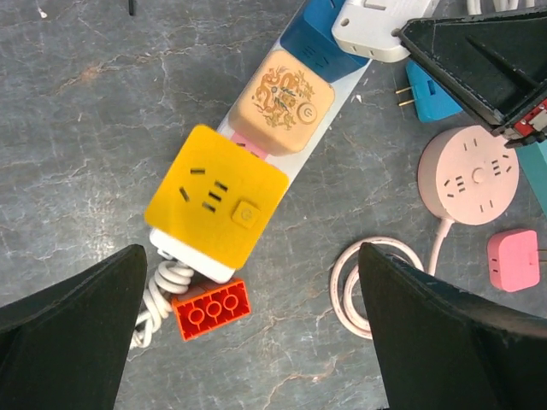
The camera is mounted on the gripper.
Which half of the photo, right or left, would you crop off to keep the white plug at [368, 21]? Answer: left
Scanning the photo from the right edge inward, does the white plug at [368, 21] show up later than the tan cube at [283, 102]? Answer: no
